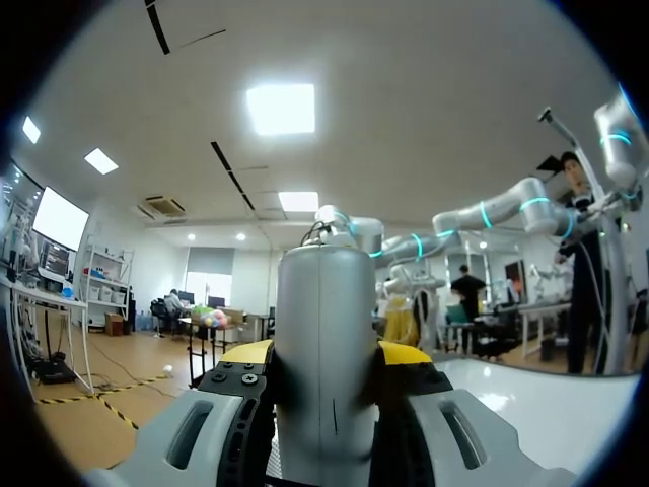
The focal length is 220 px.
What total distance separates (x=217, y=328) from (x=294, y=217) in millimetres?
2704

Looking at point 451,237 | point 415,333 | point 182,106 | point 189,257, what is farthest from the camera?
point 189,257

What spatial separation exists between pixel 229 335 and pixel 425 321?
4.185 m

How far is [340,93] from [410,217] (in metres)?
2.861

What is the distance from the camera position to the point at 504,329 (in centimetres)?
164.4

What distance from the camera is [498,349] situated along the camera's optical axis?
1576 millimetres

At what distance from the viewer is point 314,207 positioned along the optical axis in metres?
3.567

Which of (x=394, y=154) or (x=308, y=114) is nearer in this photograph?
(x=308, y=114)

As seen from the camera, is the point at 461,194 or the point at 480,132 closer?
the point at 480,132

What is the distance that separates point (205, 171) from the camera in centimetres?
244.3

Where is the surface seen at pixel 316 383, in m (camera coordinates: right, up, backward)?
(-0.005, -0.053, -0.075)

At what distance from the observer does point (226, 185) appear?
2.824 m

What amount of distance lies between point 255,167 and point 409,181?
2.104 metres

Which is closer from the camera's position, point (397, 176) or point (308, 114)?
point (308, 114)

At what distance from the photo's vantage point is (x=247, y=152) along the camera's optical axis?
221.0 cm

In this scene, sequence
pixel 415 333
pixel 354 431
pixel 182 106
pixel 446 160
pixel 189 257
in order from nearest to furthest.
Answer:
pixel 354 431 → pixel 182 106 → pixel 446 160 → pixel 415 333 → pixel 189 257

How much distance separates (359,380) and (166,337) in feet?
16.938

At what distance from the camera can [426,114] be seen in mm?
1636

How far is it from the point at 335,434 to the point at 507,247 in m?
6.273

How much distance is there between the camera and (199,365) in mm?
2144

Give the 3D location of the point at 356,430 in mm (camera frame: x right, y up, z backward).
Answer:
(12, -81, -71)

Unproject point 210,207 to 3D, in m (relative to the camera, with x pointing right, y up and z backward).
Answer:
(-2.183, 0.801, -3.446)

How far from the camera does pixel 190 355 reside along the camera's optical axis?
5.179 feet
